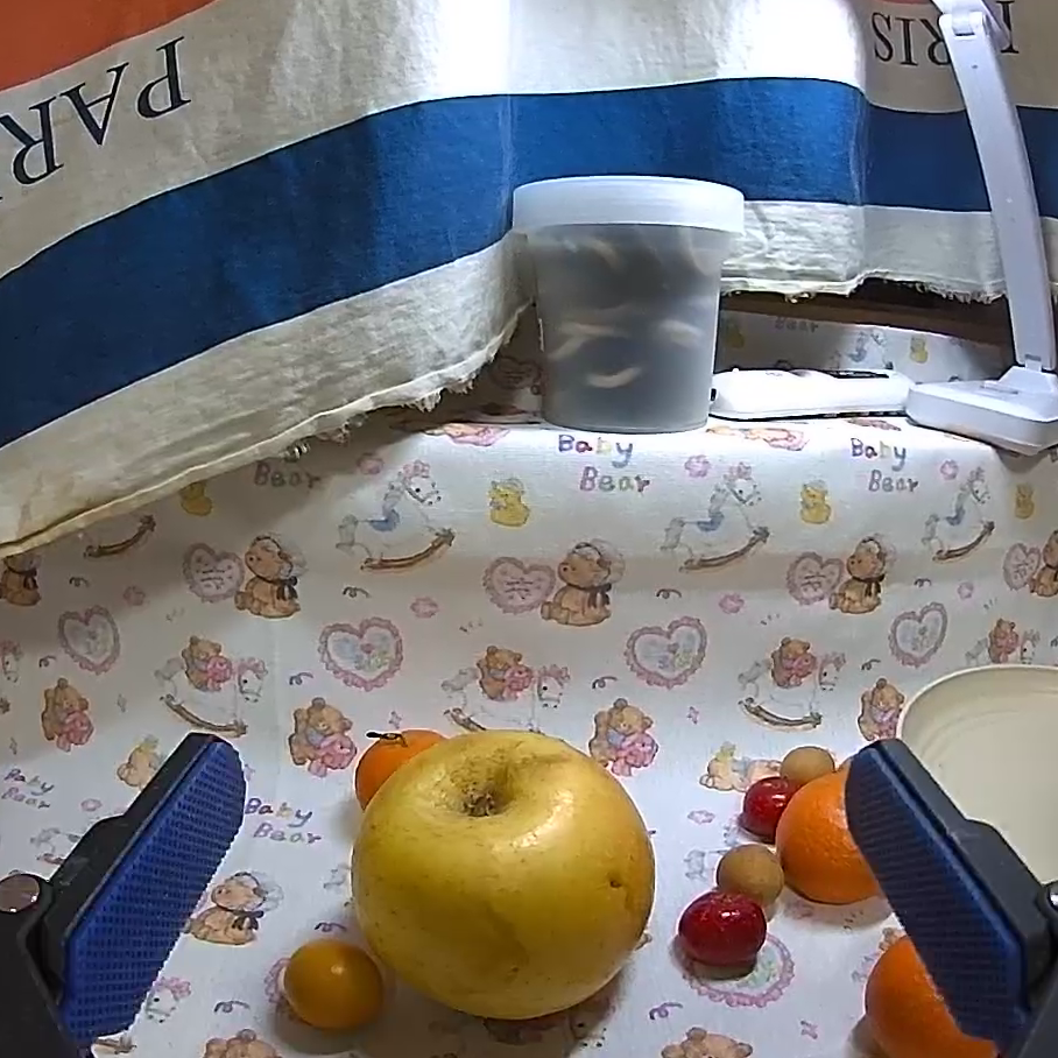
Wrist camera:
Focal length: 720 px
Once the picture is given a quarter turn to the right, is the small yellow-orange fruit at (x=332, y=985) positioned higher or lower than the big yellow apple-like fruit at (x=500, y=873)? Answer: Higher
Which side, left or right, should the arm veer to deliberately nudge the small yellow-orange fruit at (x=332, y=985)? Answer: Left
